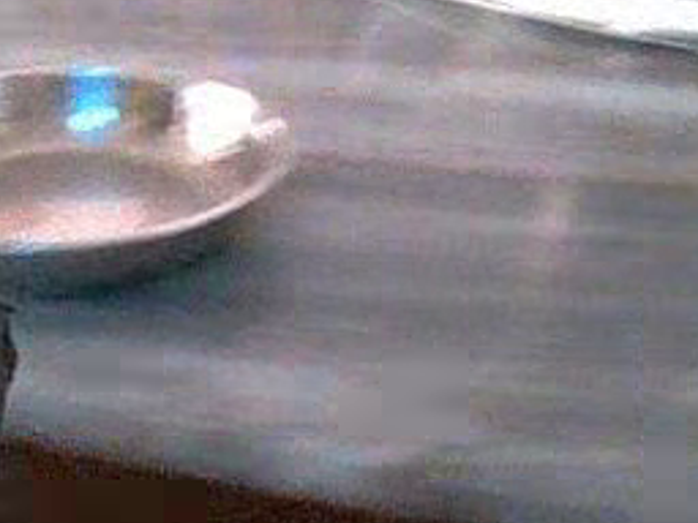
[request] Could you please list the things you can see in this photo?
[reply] A shiny bowl, a grey streaky surface, and part of a white object
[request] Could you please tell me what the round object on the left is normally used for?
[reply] Holding or serving food
[request] what is distance between the spot at (513, 172) and the steel bowl at (50, 170)
(in centimeters) Answer in JSON.
[reply] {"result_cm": 18.3}
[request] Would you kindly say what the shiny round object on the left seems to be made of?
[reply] It seems to be made of metal.
